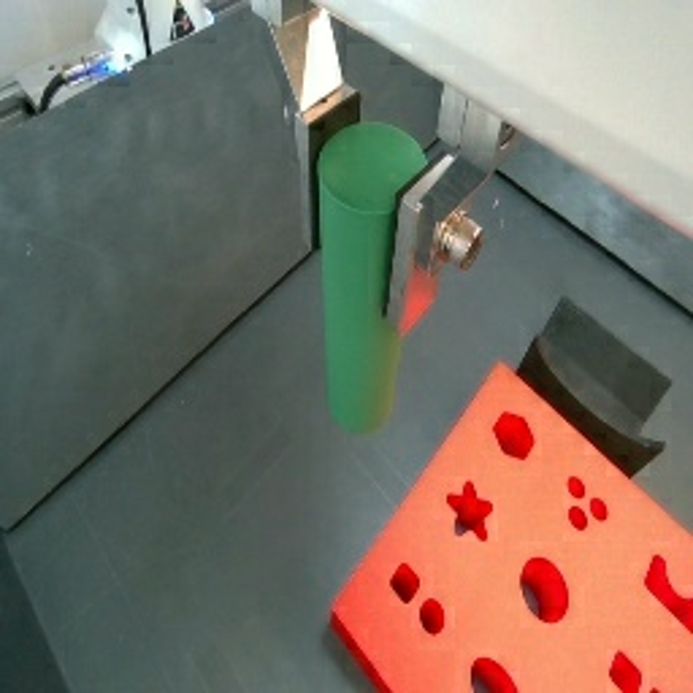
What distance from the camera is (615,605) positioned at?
0.308 m

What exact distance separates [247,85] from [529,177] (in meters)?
0.388

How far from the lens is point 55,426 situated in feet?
1.210

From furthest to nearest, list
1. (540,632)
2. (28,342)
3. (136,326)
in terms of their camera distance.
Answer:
(136,326) → (28,342) → (540,632)

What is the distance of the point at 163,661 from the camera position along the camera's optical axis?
1.058 ft

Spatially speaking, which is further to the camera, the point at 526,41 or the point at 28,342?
the point at 28,342

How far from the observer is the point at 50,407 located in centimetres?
36.6

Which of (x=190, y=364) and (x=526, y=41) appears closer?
(x=526, y=41)

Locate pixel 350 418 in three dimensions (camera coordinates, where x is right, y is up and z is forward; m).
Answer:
(0.005, -0.022, 0.185)

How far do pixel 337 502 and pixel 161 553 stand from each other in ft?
0.504

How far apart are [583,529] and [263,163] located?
40.4 centimetres

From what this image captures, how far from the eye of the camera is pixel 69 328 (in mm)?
371

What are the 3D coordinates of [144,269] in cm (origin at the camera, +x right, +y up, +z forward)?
(-18.5, 5.8, 40.4)

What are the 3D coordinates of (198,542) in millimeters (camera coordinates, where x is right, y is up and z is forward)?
(-120, -124, 362)

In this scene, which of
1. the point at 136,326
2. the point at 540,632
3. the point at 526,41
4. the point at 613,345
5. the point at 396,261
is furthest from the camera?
the point at 613,345

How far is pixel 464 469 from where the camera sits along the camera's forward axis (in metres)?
0.349

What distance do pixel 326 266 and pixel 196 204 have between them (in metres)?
0.333

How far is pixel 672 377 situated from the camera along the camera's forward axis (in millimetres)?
462

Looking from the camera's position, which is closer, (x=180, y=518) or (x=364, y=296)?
(x=364, y=296)

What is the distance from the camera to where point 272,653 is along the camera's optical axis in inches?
12.94

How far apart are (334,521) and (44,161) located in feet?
1.113

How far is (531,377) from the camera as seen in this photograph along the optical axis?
40.0 cm

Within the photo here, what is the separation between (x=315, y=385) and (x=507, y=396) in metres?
0.184
